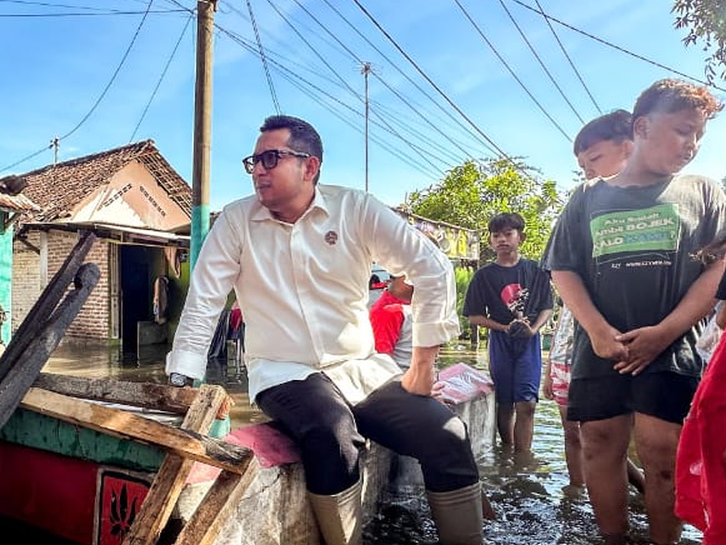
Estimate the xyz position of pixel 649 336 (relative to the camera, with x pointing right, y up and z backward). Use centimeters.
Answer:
(108, -27, -288)

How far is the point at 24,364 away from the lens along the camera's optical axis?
246cm

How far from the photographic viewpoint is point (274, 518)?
2601 millimetres

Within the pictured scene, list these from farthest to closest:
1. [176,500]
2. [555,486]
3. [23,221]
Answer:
[23,221] → [555,486] → [176,500]

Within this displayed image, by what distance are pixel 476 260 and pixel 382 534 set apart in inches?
774

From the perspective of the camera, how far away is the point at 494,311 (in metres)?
5.45

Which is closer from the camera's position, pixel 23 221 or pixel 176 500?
pixel 176 500

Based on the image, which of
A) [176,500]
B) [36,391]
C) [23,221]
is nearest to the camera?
[176,500]

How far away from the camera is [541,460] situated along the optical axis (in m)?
5.15

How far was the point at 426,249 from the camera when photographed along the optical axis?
309cm

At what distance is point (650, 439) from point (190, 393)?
1.86 metres

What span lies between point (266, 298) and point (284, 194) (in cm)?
45

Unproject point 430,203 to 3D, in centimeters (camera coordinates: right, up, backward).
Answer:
(203, 226, -2448)

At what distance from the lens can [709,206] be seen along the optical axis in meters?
3.16

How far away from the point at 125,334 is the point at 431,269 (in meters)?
12.6

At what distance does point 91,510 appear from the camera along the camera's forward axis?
2668mm

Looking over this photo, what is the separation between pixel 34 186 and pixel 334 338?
17.1 m

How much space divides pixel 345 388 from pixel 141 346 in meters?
11.9

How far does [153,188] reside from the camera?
58.4 feet

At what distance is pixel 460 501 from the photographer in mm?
2835

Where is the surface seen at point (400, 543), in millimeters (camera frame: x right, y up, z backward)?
(149, -1260, -3118)

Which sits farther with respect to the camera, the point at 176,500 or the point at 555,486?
the point at 555,486
